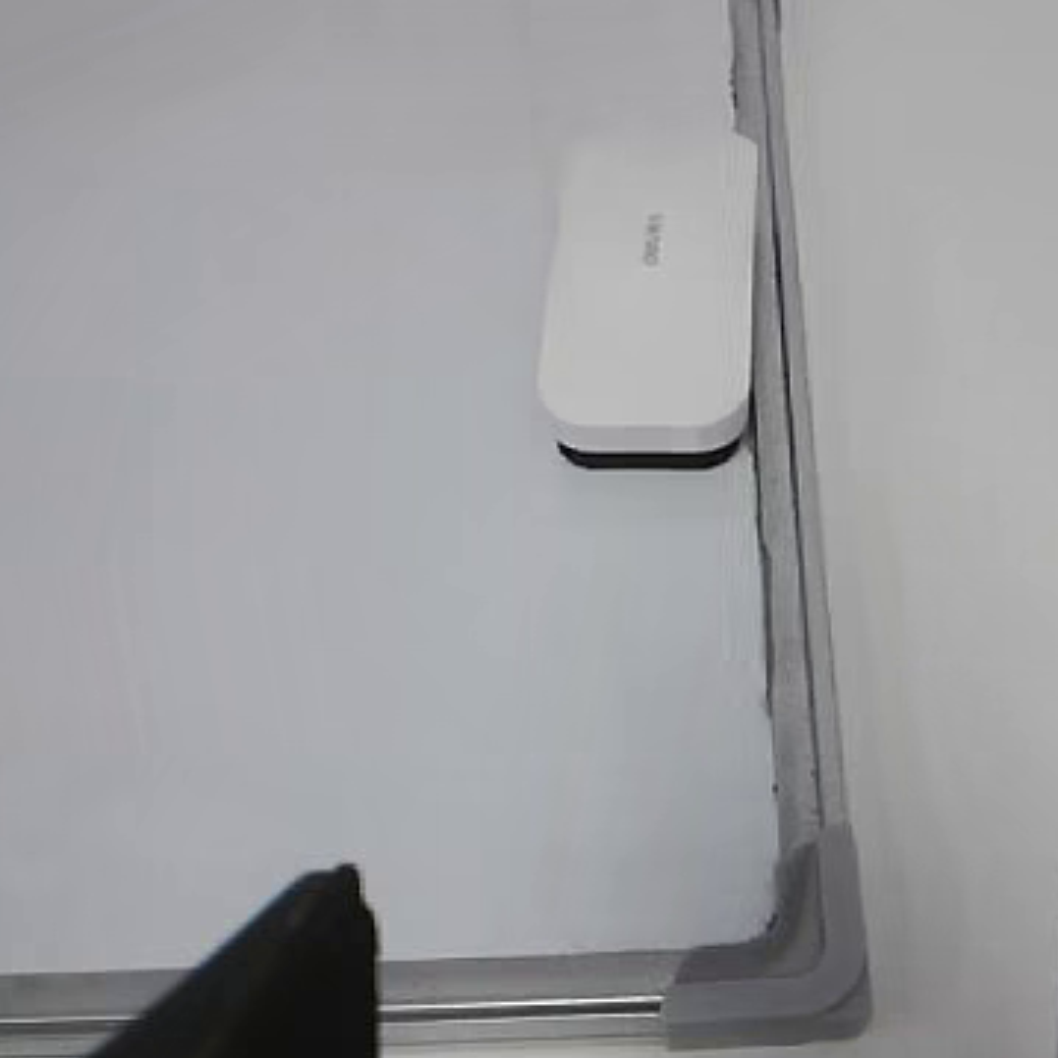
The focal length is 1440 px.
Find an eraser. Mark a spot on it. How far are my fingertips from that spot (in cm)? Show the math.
Where the fingertips would meet: pixel (711, 957), depth ≈ 12.1 cm
Eraser: pixel (649, 299), depth ≈ 42.6 cm
Forward = object depth - fingertip depth = 42.6 - 12.1 = 30.5 cm
Right of the fingertips ≈ -2.1 cm
Down from the fingertips ≈ -13.0 cm
Total distance = √(forward² + right² + down²) = √(30.5² + (-2.1)² + (-13.0)²) = 33.2 cm
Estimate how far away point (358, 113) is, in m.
0.525
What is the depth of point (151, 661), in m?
0.388
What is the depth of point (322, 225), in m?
0.490
